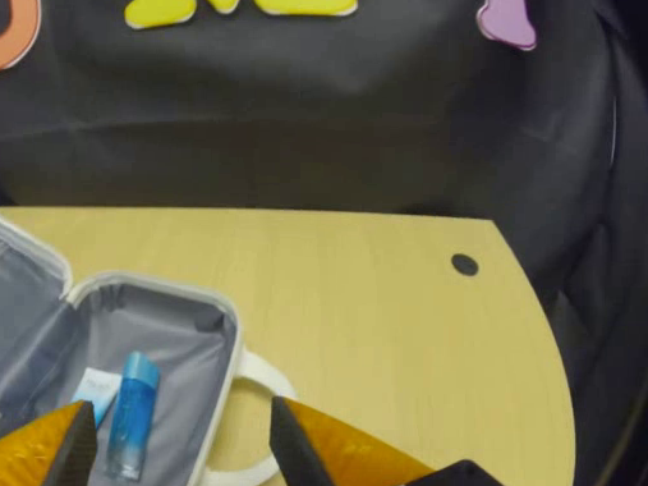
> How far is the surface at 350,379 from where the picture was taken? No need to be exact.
~437 millimetres
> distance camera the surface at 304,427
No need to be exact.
~125 millimetres
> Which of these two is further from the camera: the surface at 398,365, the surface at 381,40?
the surface at 381,40
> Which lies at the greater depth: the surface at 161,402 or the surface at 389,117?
the surface at 389,117
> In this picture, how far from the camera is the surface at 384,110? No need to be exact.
~717 millimetres
